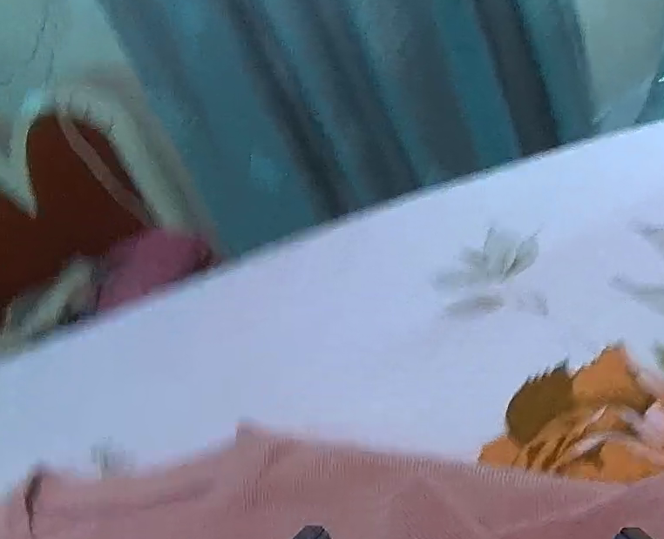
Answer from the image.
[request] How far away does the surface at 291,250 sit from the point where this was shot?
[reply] It's 43.9cm away.
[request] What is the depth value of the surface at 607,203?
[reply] Roughly 30.9cm.
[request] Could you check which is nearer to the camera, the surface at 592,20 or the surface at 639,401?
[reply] The surface at 639,401 is closest.
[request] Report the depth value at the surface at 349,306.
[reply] Close to 34.3cm.
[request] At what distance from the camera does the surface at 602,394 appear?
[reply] Estimated at 21.8cm.
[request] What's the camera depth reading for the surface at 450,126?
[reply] About 120.8cm from the camera.
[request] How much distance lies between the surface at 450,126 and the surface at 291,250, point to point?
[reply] I get 84.8cm.
